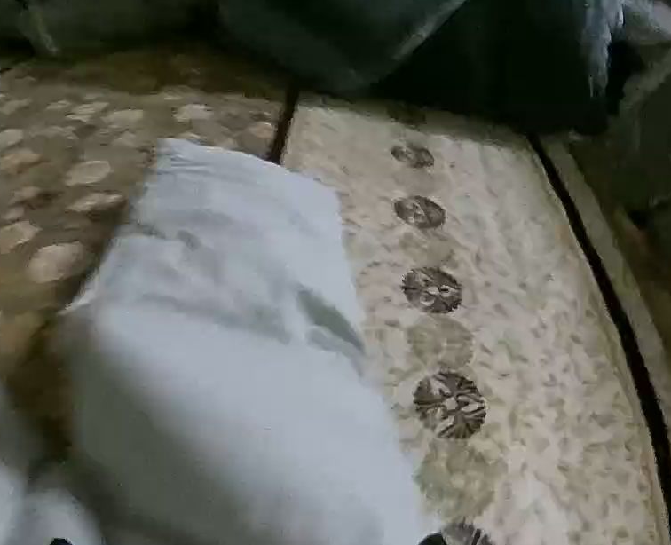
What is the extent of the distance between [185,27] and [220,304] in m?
0.599

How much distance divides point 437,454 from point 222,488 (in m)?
0.173

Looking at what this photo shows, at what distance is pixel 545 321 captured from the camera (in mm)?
403

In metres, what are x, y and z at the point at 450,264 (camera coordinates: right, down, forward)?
(0.093, -0.009, 0.435)

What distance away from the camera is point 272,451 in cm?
16.8

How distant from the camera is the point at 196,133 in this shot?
51.9 centimetres

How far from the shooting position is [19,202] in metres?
0.399

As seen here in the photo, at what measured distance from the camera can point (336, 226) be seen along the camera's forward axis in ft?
1.263

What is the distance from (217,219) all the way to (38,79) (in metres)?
0.470

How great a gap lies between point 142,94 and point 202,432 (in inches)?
20.26

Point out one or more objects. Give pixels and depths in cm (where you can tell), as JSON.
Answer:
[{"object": "cover", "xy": [509, 346], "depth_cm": 37.7}, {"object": "sleeve", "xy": [234, 346]}]

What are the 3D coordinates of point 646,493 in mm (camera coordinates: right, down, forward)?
(213, 130, 297)

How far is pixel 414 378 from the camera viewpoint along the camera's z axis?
1.114ft

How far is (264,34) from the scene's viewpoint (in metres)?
0.628

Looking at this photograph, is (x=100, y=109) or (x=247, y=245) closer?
(x=247, y=245)

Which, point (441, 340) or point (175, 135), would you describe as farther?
point (175, 135)

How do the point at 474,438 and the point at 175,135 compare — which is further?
the point at 175,135

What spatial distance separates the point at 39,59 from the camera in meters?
0.666
